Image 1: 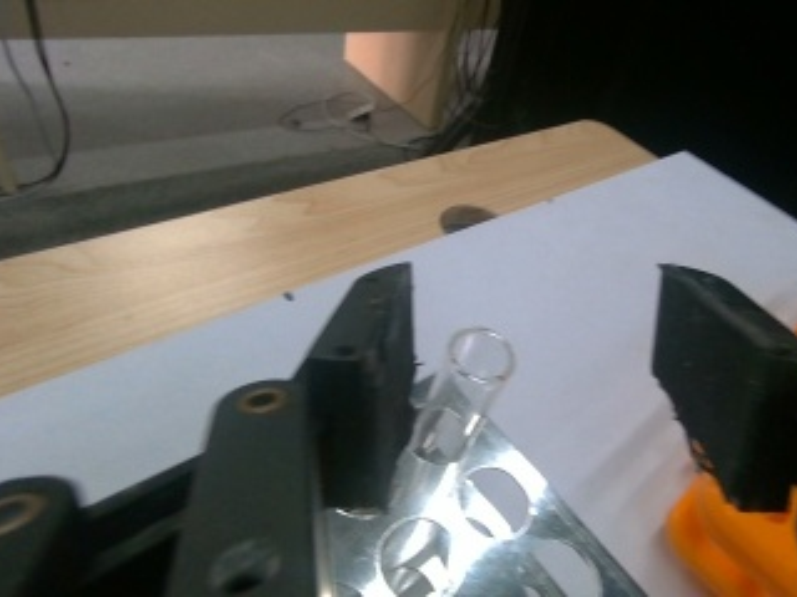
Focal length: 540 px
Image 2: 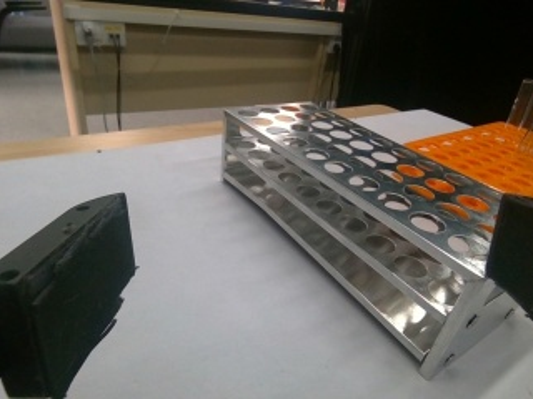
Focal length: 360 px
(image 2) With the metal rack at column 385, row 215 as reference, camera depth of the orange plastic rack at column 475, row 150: farther.
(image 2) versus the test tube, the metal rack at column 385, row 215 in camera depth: closer
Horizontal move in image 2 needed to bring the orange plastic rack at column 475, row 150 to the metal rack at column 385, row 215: left.
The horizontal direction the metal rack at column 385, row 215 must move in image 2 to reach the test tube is right.
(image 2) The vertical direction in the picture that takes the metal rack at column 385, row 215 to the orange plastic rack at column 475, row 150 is up.
